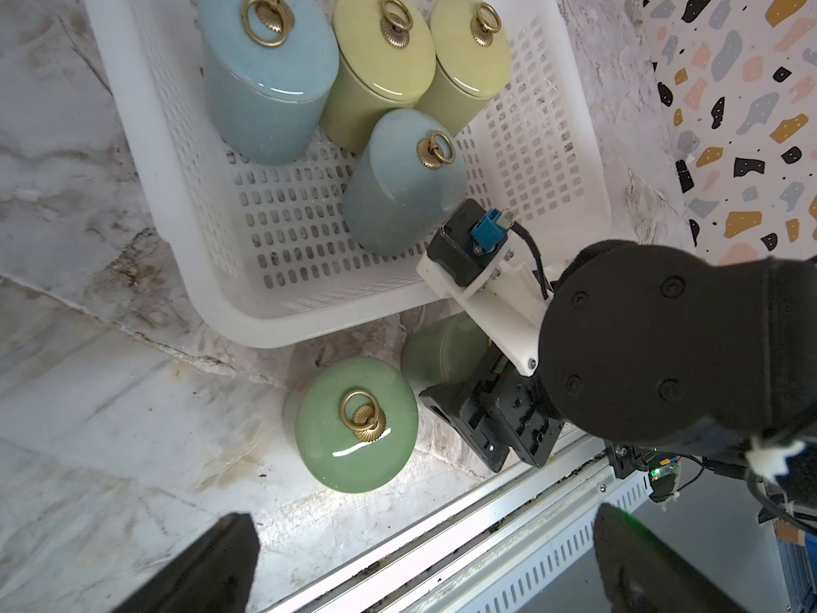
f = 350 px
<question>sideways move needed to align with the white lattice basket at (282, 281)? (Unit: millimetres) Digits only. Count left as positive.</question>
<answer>116</answer>
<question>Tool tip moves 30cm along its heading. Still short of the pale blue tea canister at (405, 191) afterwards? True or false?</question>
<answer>false</answer>
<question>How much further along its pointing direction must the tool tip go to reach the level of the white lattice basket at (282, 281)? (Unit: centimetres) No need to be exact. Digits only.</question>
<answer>21</answer>
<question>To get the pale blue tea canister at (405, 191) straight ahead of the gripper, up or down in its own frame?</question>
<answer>up</answer>
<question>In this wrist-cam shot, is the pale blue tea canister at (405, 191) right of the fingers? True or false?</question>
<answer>false</answer>
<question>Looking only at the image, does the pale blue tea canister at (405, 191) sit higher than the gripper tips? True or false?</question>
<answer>true</answer>
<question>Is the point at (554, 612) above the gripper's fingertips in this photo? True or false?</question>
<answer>false</answer>
